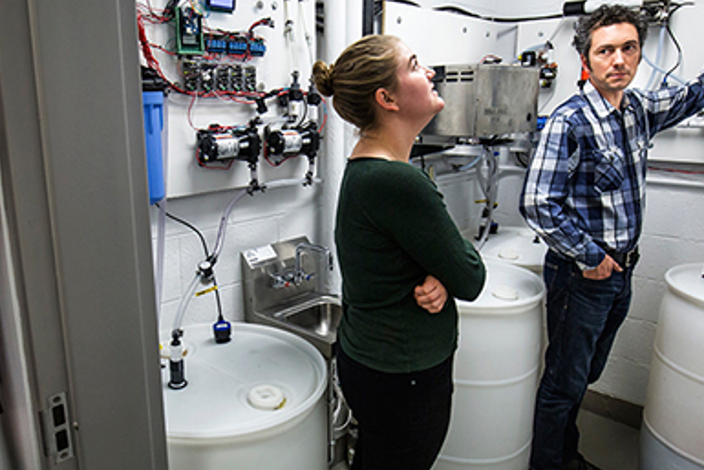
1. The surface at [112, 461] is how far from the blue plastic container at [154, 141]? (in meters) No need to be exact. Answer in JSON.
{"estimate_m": 0.9}
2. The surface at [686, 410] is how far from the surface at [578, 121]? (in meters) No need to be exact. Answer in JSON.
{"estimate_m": 1.1}
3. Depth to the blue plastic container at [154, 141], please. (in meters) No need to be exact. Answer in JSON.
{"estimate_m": 1.8}
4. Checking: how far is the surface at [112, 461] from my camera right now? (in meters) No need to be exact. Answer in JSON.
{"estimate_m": 1.2}
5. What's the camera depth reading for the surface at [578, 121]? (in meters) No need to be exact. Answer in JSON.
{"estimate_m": 2.1}
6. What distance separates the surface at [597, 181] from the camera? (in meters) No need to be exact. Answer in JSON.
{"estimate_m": 2.1}
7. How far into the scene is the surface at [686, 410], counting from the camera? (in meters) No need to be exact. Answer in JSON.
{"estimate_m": 2.3}
